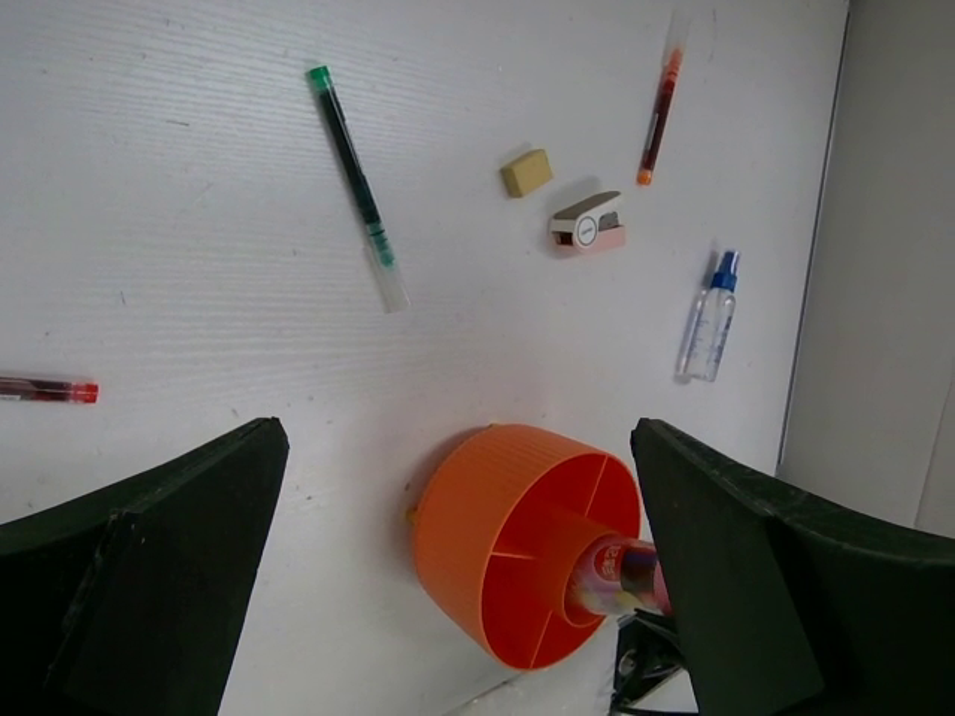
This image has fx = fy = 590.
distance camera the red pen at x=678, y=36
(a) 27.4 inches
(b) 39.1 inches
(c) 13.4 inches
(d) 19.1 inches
d
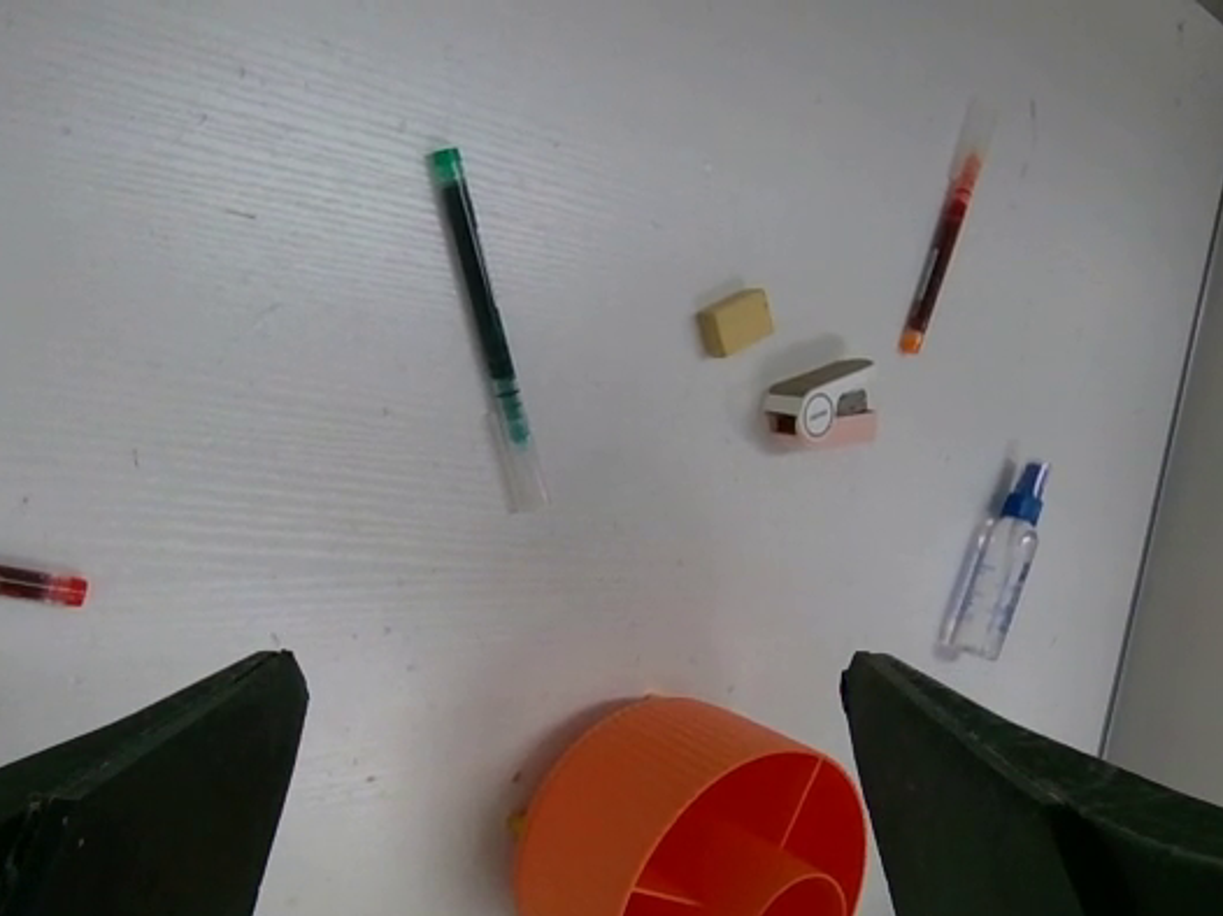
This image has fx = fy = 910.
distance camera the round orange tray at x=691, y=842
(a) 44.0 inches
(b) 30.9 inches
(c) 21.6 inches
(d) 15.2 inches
d
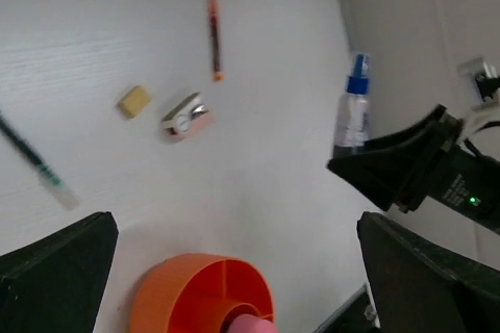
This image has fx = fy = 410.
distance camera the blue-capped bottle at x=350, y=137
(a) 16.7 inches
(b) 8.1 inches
a
